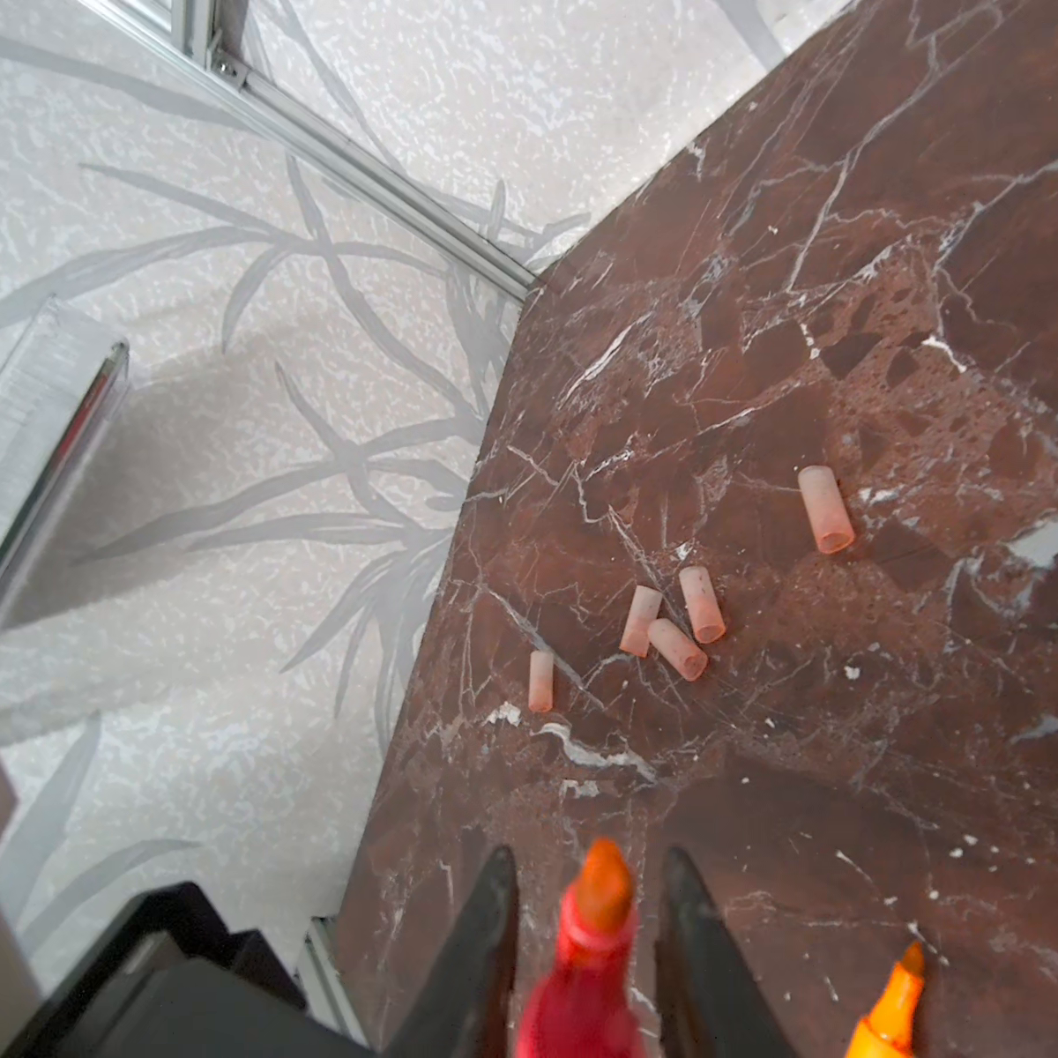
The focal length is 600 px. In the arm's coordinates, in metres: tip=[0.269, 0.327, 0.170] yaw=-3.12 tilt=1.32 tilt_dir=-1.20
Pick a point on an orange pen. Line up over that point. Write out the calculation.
Orange pen: at (886, 1026)
Spot straight below the gripper: (1021, 945)
Error right in the picture: about -0.041 m
Error up in the picture: about -0.016 m
Picture right, in the arm's axes = (cos(yaw), sin(yaw)) = (cos(-3.12), sin(-3.12)) = (-1.000, -0.022)
Picture up, in the arm's axes = (-sin(yaw), cos(yaw)) = (0.022, -1.000)
Move = error right * picture right + error up * picture up = -0.041 * (-1.000, -0.022) + (-0.016) * (0.022, -1.000) = (0.041, 0.017) m
Goal = tip + move = (0.269, 0.327) + (0.041, 0.017) = (0.310, 0.344) m
Length of the move = sqrt(0.041^2 + 0.017^2) = 0.044 m
Lined up to begin with (within 0.02 m)? 0.044 >= 0.02, so no
